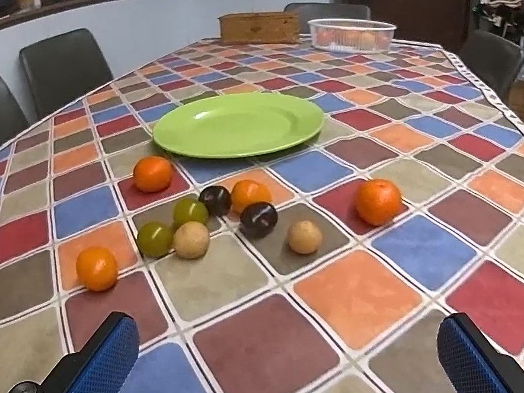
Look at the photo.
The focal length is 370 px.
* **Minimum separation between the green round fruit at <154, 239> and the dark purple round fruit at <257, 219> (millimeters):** 55 millimeters
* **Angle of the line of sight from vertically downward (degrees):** 57°
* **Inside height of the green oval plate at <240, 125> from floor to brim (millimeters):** 15 millimeters
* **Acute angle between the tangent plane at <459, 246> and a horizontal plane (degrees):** 0°
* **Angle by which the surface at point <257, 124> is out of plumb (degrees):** 87°
